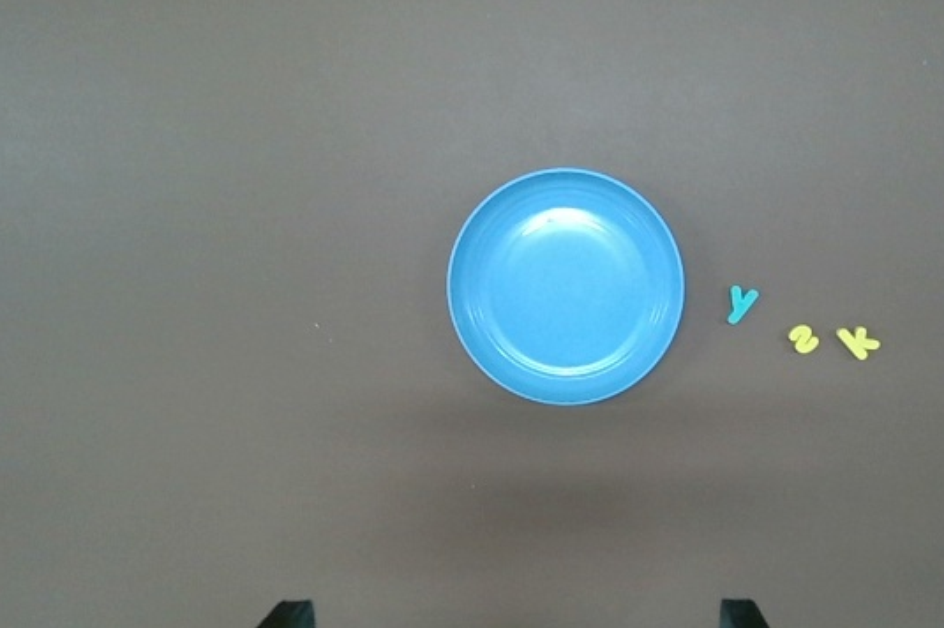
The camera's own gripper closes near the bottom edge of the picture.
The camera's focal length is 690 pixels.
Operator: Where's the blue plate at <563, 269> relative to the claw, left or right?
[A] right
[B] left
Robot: A
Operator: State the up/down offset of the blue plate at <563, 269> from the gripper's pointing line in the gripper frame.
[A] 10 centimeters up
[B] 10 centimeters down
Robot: A
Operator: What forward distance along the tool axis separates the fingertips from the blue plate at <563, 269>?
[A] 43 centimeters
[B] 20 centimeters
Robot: A
